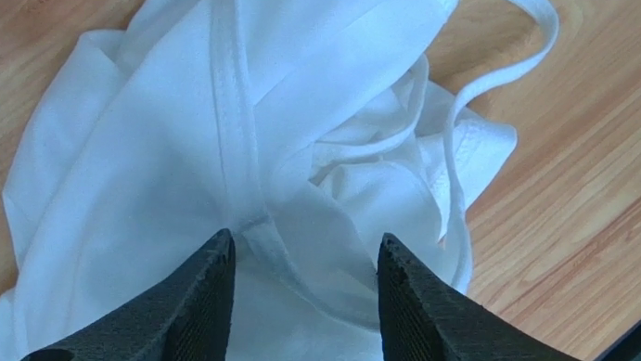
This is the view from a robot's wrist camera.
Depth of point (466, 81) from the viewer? 21.4 cm
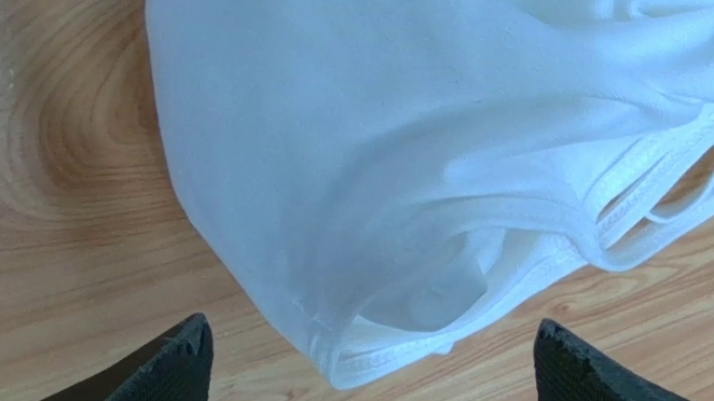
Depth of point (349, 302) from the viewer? 15.7 cm
